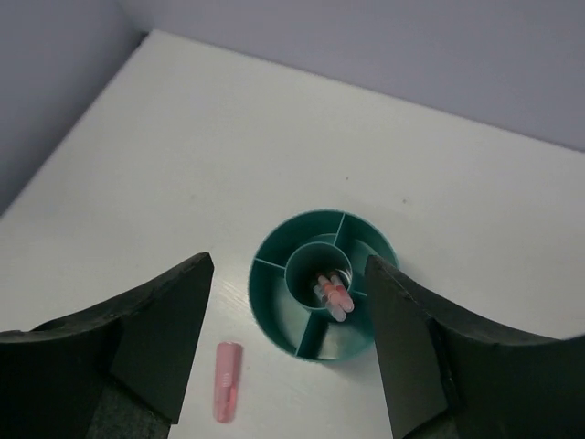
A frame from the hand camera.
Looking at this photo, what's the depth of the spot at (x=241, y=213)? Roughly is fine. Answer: 50 cm
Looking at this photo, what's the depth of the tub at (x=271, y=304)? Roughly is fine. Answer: 41 cm
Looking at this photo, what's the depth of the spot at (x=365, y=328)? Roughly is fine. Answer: 38 cm
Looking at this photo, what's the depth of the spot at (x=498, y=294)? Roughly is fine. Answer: 40 cm
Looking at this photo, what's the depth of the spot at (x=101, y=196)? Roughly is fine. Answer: 56 cm
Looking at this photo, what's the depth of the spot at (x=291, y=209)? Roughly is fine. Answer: 49 cm
